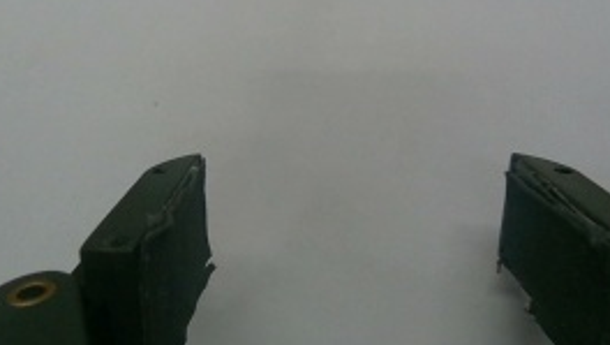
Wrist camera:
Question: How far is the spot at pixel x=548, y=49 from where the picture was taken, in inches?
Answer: 5.6 in

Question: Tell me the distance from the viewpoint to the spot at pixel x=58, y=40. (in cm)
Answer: 18.0 cm

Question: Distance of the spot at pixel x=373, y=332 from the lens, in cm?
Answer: 11.2 cm

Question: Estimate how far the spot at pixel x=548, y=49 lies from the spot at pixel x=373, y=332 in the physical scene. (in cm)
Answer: 9.5 cm

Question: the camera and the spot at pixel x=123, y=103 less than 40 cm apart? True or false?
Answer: True

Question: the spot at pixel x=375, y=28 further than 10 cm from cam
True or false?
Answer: True

